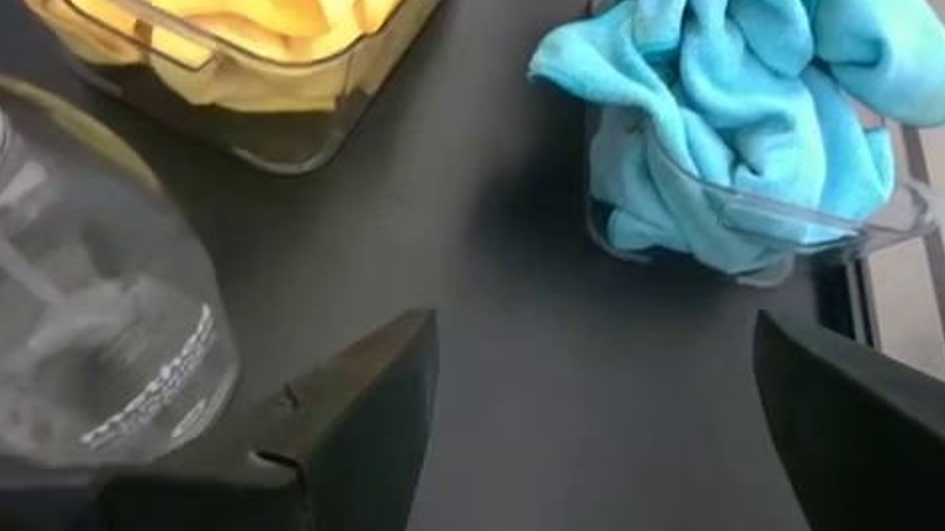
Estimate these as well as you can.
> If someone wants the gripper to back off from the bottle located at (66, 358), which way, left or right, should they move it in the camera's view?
right
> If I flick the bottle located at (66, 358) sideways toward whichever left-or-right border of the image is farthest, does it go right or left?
right
